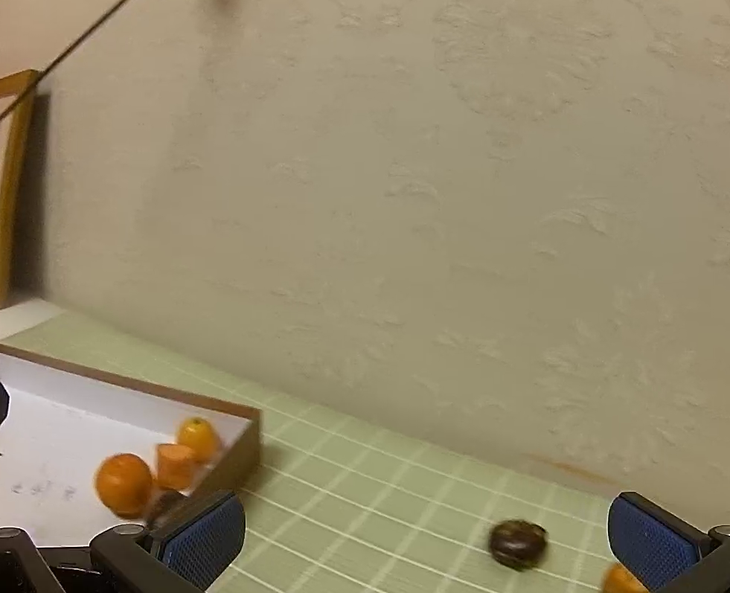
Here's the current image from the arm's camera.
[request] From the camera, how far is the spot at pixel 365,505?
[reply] 15.0 inches
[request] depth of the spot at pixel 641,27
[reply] 13.6 inches
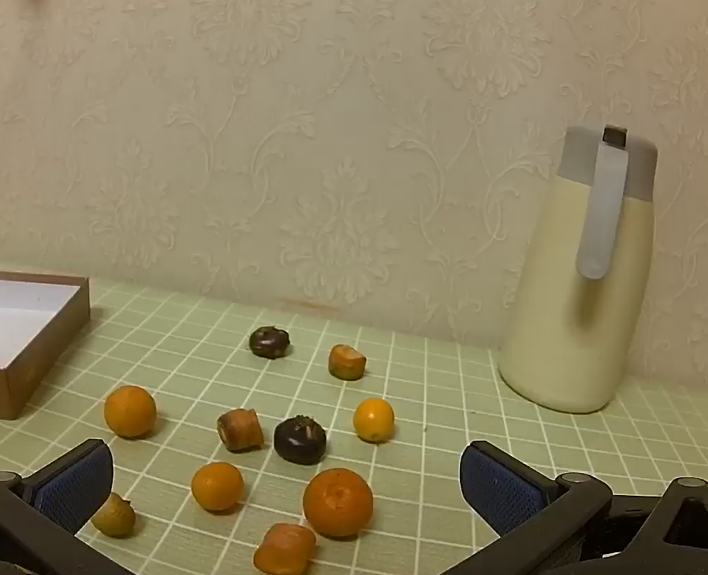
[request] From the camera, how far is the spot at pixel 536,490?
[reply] 3.9 inches
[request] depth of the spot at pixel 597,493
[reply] 3.3 inches
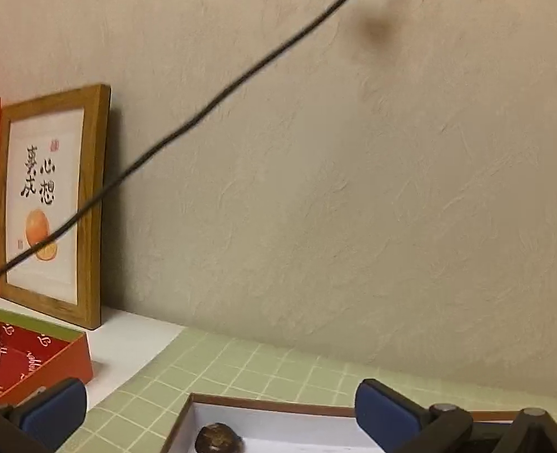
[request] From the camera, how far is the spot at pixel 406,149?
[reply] 17.6 inches
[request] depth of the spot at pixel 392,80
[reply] 17.1 inches
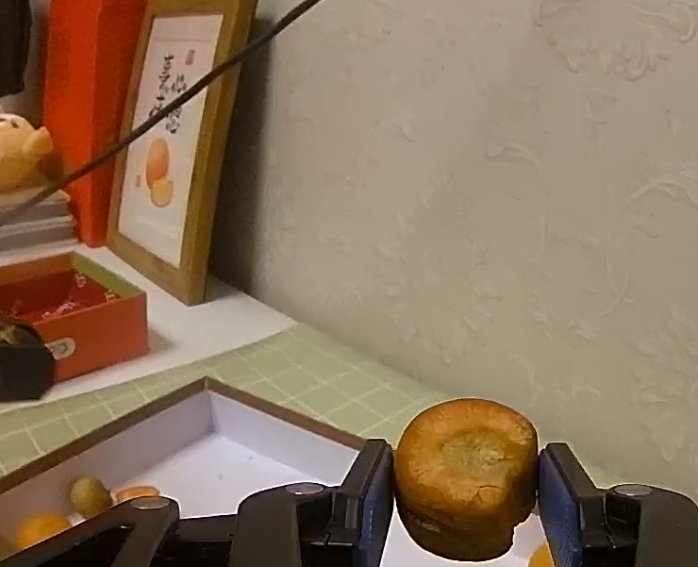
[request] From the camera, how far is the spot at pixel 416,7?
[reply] 22.7 inches
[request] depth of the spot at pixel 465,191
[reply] 22.5 inches
